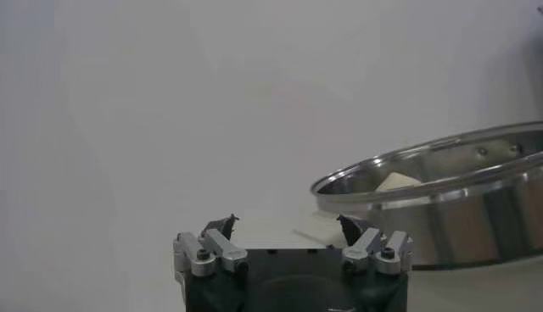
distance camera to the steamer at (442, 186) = 21.4 cm
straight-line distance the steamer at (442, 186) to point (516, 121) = 91.3 cm
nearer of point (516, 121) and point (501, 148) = point (501, 148)
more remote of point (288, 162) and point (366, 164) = point (288, 162)
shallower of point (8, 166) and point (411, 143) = point (8, 166)
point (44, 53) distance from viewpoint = 51.5 cm
